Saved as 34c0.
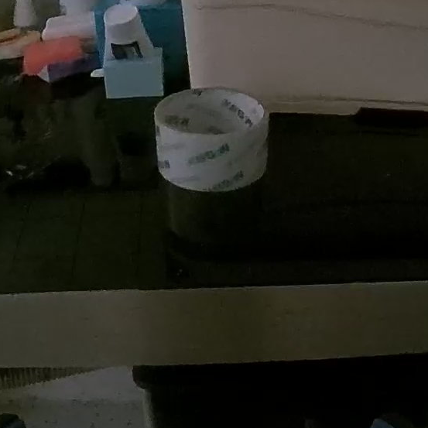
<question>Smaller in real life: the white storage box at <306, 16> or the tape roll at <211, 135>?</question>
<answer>tape roll</answer>
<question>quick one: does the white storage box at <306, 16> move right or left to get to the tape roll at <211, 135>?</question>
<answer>left</answer>
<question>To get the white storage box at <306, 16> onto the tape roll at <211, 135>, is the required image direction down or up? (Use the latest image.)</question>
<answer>down</answer>
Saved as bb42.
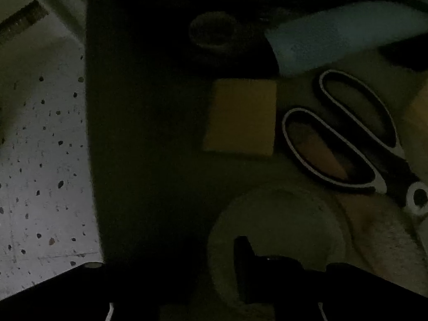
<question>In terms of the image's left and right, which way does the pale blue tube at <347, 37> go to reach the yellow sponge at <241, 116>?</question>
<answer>left</answer>
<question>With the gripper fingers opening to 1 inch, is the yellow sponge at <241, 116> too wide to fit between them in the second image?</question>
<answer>Yes</answer>
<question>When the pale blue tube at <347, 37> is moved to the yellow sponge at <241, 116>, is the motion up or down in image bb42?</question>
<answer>down</answer>
